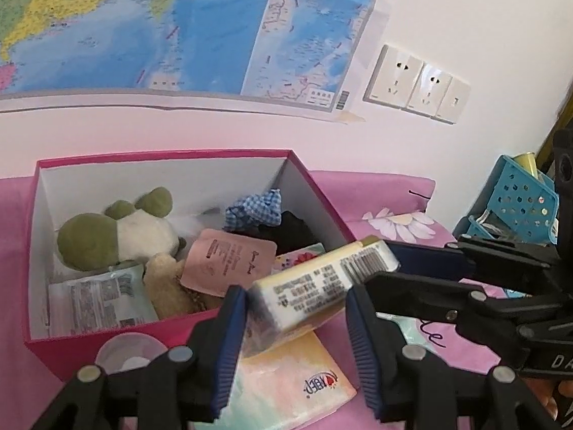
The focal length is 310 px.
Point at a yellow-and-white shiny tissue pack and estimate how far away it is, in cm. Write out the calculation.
Position in the image: (307, 289)
Edge pixels: (301, 263), (325, 320)
Size in pixels = sqrt((325 - 301)^2 + (320 - 263)^2) = 62 px
Real size ≈ 2.5 cm
Distance = focal length * real size / size in pixels = 310 * 2.5 / 62 = 12.5 cm
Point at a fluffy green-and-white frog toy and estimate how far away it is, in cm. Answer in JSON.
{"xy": [114, 233], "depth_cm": 24.3}
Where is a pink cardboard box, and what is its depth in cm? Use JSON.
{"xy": [68, 345], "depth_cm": 13.7}
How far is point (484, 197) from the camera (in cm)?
80.5
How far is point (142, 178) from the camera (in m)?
0.285
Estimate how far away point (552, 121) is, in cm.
78.6
